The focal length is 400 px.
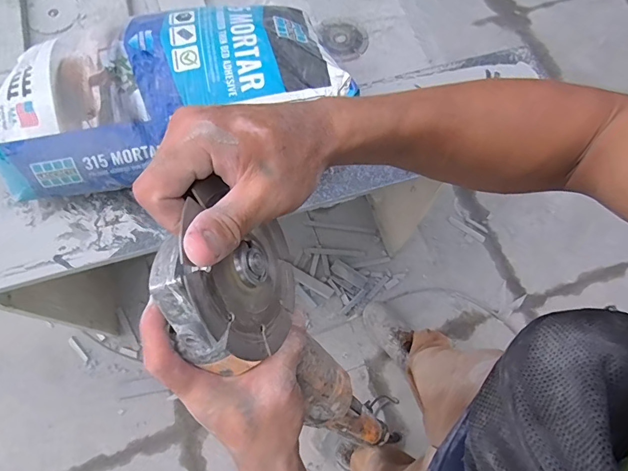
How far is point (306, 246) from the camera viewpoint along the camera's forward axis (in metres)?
1.426

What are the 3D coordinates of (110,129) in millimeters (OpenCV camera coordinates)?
(-276, -143, 544)

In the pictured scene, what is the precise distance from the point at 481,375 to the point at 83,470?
1.173 metres

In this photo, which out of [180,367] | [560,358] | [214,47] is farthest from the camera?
[214,47]

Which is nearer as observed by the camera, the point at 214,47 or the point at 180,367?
the point at 180,367

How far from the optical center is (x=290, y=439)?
0.894ft

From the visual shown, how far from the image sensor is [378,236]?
1.443 meters

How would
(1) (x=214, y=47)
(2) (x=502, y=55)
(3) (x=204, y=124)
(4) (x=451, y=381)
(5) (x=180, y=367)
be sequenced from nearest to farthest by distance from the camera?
(3) (x=204, y=124) → (5) (x=180, y=367) → (1) (x=214, y=47) → (4) (x=451, y=381) → (2) (x=502, y=55)

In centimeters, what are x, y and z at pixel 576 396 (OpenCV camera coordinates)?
(16.8, 10.3, 25.7)

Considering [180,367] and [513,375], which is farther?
[513,375]

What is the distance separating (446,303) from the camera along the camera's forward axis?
4.488 ft

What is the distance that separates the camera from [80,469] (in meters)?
1.155

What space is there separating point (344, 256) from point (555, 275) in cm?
72.6

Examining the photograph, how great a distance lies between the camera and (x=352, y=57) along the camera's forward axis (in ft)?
2.549

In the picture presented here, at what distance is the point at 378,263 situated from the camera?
1412 millimetres

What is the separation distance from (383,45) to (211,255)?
73.2 cm

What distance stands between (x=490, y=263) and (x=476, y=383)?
91.1 cm

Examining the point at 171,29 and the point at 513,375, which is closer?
the point at 513,375

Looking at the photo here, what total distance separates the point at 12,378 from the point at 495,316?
1.528 m

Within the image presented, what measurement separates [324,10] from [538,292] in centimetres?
115.1

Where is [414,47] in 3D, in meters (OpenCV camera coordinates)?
(0.196, -0.367, 0.790)

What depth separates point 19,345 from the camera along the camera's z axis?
3.999ft

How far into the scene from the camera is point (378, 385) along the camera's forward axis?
126.7cm
